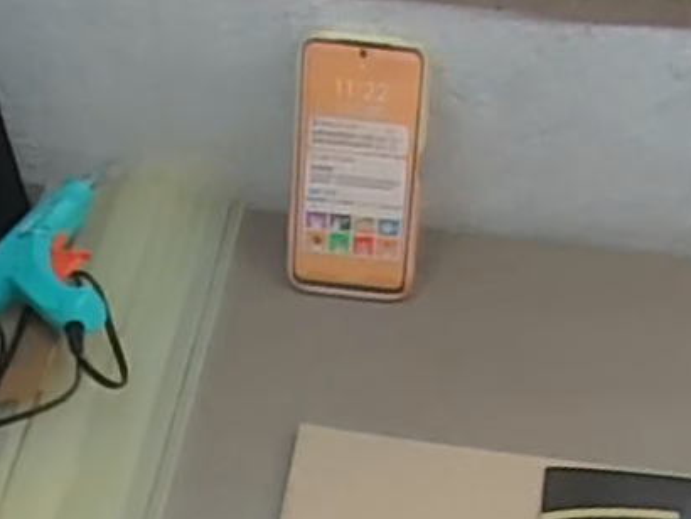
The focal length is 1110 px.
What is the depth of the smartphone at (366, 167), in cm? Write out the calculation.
Edge pixels: (366, 38), (349, 297)
True span across the view ≈ 15.7 cm
Apparent span = √((366 - 349)² + (297 - 38)²) = 260 px
Distance = focal length · true span / apparent span = 1110 · 15.7 / 260 = 67.0 cm
